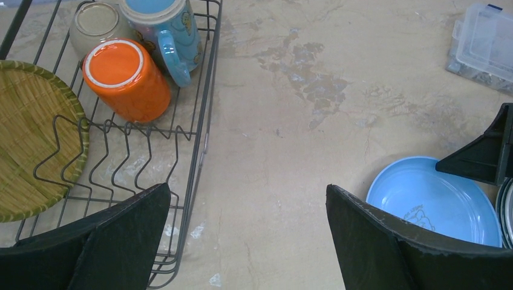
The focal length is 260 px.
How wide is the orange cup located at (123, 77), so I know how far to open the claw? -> 8.2 centimeters
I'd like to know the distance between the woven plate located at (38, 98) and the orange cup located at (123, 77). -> 10.7 centimeters
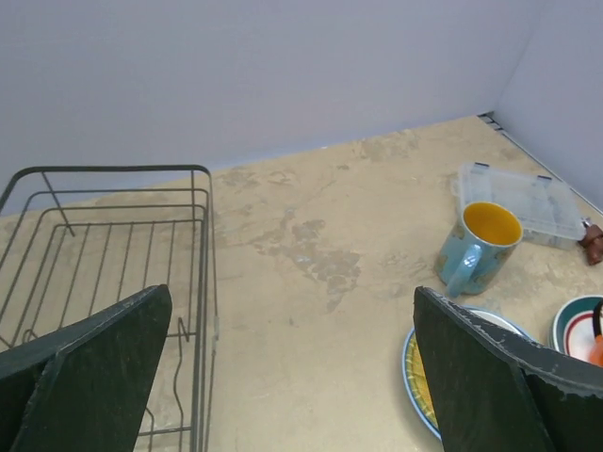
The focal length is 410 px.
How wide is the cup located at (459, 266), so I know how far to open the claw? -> 8.0 centimeters
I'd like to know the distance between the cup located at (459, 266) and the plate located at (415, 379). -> 15.3 centimeters
